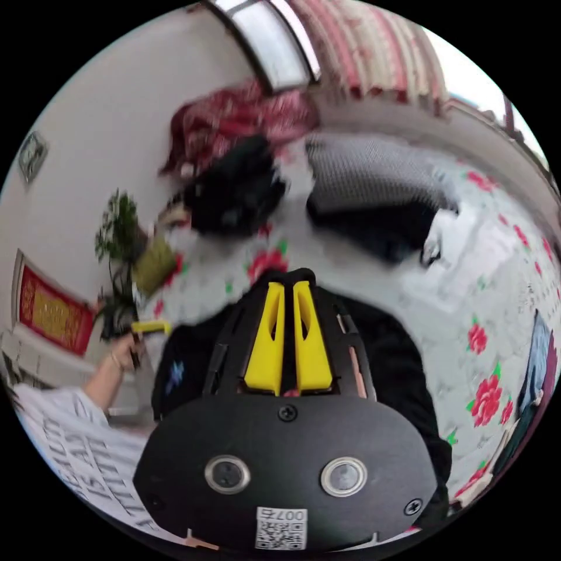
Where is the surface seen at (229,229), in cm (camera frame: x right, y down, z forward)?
(-19.1, -21.1, 58.0)

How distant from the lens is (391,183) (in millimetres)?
297

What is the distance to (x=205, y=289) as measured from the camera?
0.595m

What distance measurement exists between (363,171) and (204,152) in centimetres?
110.9

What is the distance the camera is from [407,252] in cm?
35.8

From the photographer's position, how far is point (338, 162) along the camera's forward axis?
0.355 meters

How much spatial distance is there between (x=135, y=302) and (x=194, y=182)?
2.212ft

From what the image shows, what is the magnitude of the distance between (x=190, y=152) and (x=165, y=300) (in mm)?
1076

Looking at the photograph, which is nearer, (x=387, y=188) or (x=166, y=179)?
(x=387, y=188)

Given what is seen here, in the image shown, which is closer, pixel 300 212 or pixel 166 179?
pixel 300 212

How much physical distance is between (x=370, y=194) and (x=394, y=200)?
0.209ft

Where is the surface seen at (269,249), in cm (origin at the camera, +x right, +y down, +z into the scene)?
(-4.1, -12.7, 57.4)

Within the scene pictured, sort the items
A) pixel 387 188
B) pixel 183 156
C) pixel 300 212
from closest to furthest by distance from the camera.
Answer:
pixel 387 188 < pixel 300 212 < pixel 183 156

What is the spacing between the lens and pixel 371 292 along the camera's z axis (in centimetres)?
39.0

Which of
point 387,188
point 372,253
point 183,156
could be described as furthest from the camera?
point 183,156

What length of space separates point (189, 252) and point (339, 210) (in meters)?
0.724

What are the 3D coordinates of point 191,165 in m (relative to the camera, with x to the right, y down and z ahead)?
(-0.664, -0.895, 0.924)

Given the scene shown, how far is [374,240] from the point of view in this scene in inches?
16.53

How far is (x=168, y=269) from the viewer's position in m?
0.707

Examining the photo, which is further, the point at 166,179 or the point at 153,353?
the point at 166,179

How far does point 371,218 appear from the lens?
0.395 m

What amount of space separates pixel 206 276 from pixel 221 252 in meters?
0.122

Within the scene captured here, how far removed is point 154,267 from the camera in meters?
0.667
